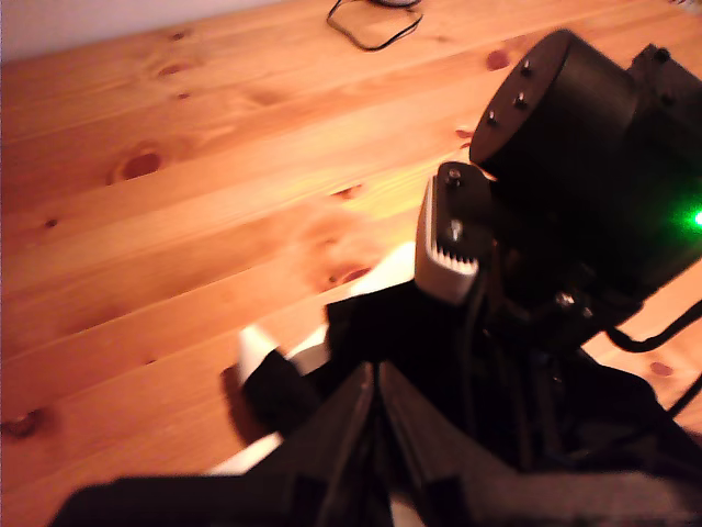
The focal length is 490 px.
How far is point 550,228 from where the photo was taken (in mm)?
203

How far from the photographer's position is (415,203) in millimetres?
453

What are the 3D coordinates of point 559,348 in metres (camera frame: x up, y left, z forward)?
(-0.033, -0.086, 0.219)

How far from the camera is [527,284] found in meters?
0.212

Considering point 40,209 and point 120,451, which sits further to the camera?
point 40,209

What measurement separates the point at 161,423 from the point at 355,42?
47.7 cm

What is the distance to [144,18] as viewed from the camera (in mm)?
585

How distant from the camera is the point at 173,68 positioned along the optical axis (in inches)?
21.80

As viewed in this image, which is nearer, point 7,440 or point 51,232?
point 7,440

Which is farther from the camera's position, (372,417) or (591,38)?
(591,38)

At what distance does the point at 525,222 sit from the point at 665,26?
2.041 feet

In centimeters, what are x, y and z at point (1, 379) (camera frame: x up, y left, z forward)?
(-7.3, 25.0, 34.4)

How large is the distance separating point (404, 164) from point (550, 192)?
30.2 centimetres

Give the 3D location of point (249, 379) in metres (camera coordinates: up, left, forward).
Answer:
(-0.070, 0.075, 0.326)

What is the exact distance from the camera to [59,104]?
513mm

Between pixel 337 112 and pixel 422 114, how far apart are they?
90mm

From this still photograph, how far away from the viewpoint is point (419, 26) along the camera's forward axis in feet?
2.036

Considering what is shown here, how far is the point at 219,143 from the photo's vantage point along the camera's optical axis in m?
0.488

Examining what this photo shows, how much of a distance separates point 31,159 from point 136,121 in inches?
4.00

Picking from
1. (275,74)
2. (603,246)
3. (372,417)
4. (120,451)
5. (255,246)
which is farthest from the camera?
(275,74)

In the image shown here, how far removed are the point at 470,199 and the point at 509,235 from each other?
2.5cm

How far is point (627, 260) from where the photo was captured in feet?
0.628

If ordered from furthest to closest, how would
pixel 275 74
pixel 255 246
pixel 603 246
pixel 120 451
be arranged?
pixel 275 74 > pixel 255 246 > pixel 120 451 > pixel 603 246
